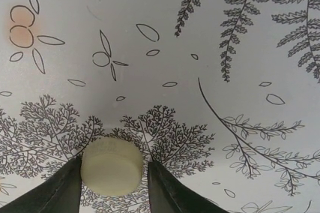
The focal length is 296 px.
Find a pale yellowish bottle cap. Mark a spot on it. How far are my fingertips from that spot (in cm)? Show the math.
Where the fingertips would meet: pixel (114, 165), depth ≈ 14.9 cm
Pale yellowish bottle cap: pixel (112, 166), depth ≈ 13.5 cm
Forward = object depth - fingertip depth = 13.5 - 14.9 = -1.4 cm
Right of the fingertips ≈ 0.0 cm
Down from the fingertips ≈ -0.1 cm
Total distance = sqrt(forward^2 + right^2 + down^2) = sqrt((-1.4)^2 + 0.0^2 + (-0.1)^2) = 1.4 cm
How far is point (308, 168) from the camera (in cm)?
14.1
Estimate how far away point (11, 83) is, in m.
0.126
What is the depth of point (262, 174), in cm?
14.7
